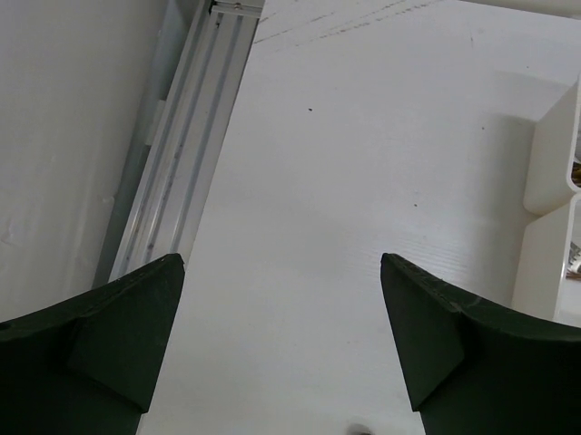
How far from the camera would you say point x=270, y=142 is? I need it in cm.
44.6 cm

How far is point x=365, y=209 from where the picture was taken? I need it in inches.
16.6 in

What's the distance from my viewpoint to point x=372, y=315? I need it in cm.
39.3 cm

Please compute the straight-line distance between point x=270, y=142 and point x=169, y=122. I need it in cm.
15.0 cm

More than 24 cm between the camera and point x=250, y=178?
Yes

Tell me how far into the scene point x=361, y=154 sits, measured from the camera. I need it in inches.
17.3 in

